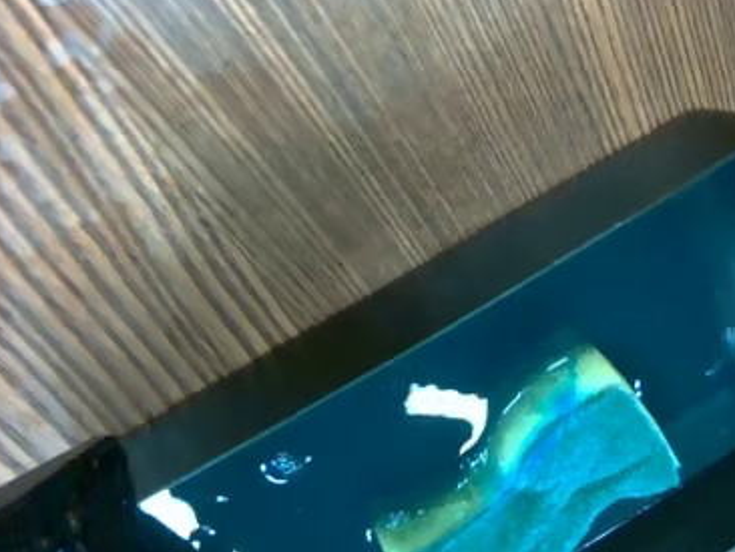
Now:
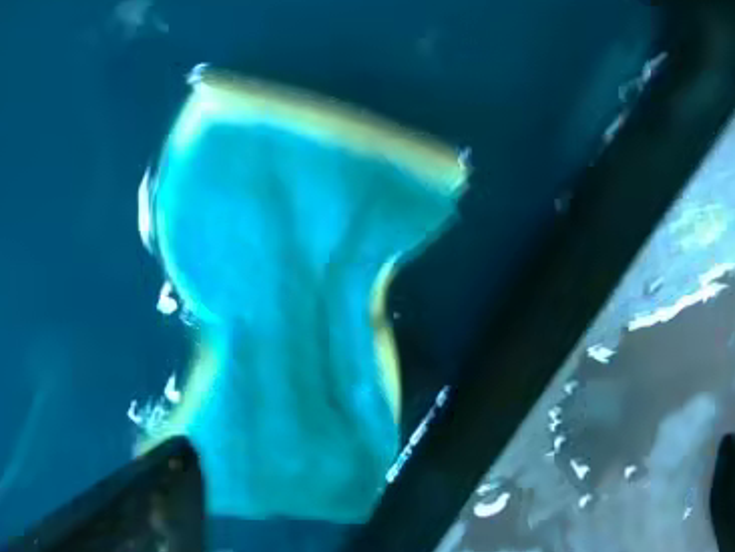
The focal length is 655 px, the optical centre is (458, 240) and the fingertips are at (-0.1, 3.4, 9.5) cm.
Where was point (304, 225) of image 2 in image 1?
[606, 462]
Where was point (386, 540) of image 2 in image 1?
out of view
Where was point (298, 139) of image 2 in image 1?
[642, 419]
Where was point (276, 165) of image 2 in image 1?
[623, 427]
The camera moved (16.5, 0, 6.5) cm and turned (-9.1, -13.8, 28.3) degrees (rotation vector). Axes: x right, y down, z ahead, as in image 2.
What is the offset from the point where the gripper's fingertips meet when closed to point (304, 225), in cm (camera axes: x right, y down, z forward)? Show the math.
In image 1: (606, 462)
Lens distortion: small
With the camera's turn undone = (606, 462) rotated by (9.1, 13.8, -28.3) degrees = (843, 229)
Disparity in x = 843 - 304 = 539 px
Pixels from centre = 843 - 458 = 385 px
Depth = (focal length * move right - pixels from centre * move ahead) / disparity = (655 * 16.5 - 385 * 6.5) / 539 = (10807.5 - 2502.5) / 539 = 8305 / 539 = 15.4 cm
Right of the camera = (x - centre x) * depth / focal length = (304 - 458) * 15.4 / 655 = -3.6 cm
Down from the camera = (y - centre y) * depth / focal length = (225 - 240) * 15.4 / 655 = -0.4 cm
Offset = (right, down, depth) - fingertips = (-3.6, -0.4, 15.4) - (-0.1, 3.4, 9.5) = (-3.5, -3.8, 5.9) cm
Would closing now pinch that exact spot? no
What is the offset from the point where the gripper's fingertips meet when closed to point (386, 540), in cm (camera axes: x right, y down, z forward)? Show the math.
In image 1: out of view, so can't triangulate
Depth by eye: about 22.3 cm
Right of the camera = (x - centre x) * depth / focal length = (386 - 458) * 22.3 / 655 = -2.5 cm
Down from the camera = (y - centre y) * depth / focal length = (540 - 240) * 22.3 / 655 = 10.2 cm
Offset = (right, down, depth) - fingertips = (-2.5, 10.2, 22.3) - (-0.1, 3.4, 9.5) = (-2.4, 6.8, 12.8) cm
Would closing now pinch that exact spot? no
